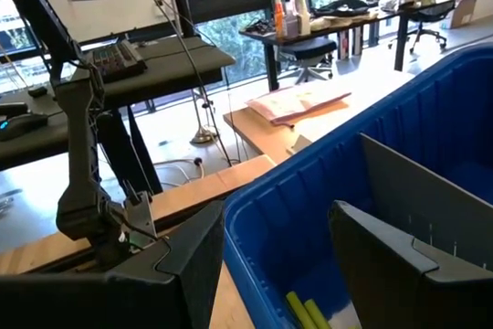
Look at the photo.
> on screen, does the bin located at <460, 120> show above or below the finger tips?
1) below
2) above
2
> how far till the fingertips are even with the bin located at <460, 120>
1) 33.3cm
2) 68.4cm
1
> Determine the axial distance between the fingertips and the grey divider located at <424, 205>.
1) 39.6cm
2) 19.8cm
2
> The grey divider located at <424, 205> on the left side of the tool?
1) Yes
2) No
2
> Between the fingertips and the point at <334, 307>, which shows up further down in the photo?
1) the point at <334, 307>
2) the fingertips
1
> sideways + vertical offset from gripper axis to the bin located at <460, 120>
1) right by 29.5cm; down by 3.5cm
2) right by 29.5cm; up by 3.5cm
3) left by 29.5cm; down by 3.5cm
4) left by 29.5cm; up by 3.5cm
1
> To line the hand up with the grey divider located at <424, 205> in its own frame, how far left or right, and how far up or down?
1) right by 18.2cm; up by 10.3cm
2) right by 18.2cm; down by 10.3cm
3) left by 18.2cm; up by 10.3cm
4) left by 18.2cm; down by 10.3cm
2
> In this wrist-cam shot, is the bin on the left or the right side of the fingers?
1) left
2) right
2
